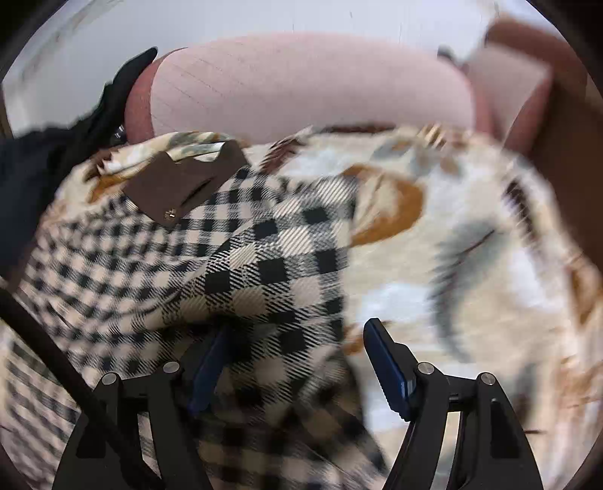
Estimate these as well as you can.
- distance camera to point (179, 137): 30 cm
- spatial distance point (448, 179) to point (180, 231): 34 cm
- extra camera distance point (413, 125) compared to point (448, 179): 4 cm
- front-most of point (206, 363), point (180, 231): point (206, 363)
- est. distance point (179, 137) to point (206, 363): 36 cm
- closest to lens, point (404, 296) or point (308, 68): point (404, 296)
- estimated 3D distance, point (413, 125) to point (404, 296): 31 cm
